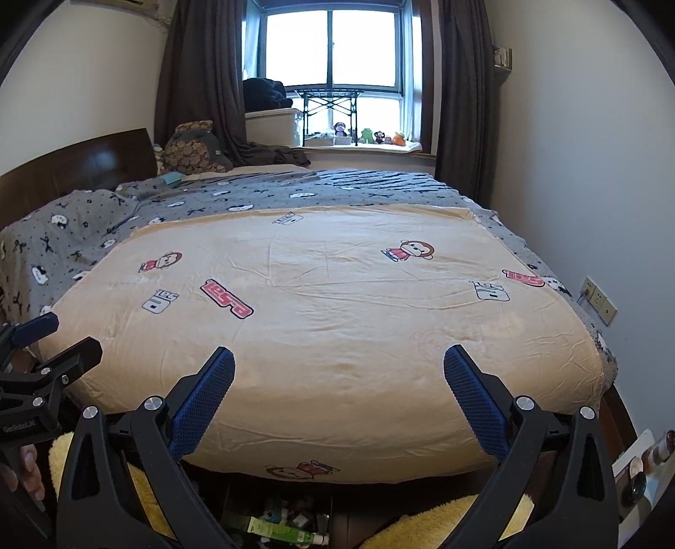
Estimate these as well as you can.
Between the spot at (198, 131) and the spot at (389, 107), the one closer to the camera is the spot at (198, 131).
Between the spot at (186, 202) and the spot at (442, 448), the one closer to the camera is the spot at (442, 448).
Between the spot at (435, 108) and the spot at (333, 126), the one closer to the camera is the spot at (435, 108).
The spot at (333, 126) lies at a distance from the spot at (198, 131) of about 1.3 m.
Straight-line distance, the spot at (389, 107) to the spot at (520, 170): 1.5 m.
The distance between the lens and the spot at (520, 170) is 1.3 m.
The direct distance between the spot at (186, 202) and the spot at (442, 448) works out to 1.2 m.
